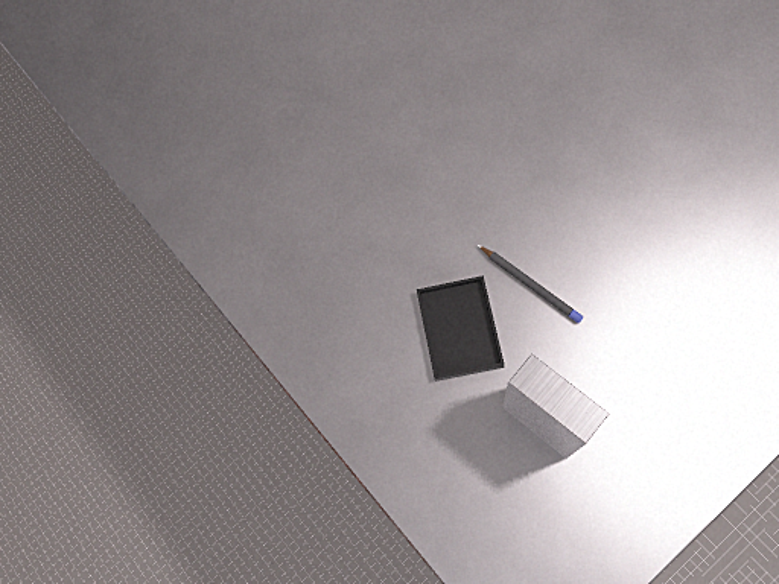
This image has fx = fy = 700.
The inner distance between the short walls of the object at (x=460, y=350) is 0.082 m.
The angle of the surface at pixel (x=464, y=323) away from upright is 90°.
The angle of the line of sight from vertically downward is 20°.
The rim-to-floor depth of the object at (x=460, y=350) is 0.008 m.
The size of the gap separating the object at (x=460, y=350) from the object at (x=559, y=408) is 0.021 m.
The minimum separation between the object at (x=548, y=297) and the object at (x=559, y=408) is 0.075 m.
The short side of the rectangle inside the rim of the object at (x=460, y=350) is 0.059 m.
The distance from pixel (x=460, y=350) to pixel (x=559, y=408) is 0.153 m.
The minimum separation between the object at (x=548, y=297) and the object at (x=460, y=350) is 0.019 m.
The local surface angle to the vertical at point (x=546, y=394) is 90°.
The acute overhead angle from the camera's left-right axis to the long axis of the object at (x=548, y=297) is 41°.
